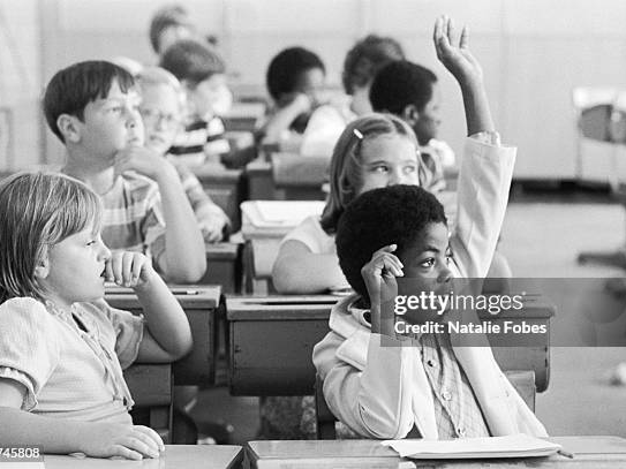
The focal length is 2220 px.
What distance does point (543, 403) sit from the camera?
703 cm

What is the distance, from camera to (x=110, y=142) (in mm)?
5067

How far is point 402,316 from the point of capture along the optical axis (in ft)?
10.9

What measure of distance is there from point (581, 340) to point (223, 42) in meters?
9.00

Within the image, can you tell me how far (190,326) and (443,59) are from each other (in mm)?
671

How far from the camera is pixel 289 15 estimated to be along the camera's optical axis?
17.3 metres

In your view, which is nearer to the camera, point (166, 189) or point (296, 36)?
point (166, 189)

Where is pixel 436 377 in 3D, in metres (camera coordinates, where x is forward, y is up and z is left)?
(3.55, -0.23, -0.20)

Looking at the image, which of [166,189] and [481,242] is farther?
[166,189]

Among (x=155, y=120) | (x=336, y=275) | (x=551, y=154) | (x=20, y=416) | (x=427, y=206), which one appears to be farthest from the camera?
(x=551, y=154)

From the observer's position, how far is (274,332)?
4.03 m

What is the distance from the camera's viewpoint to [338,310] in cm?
361

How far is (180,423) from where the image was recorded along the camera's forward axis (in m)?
5.07

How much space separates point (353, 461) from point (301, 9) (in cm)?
1469

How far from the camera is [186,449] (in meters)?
2.95

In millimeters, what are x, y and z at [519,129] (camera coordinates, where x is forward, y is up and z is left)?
(17219, 813, -1599)

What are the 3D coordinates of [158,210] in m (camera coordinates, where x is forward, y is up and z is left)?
(5.15, 0.06, 0.36)

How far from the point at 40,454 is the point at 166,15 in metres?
11.2

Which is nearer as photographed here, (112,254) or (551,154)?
(112,254)

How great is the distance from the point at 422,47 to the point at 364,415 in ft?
46.4

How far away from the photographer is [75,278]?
3.34 m

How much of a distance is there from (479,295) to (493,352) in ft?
0.42

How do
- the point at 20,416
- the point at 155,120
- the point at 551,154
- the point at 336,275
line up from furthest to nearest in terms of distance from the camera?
the point at 551,154 → the point at 155,120 → the point at 336,275 → the point at 20,416
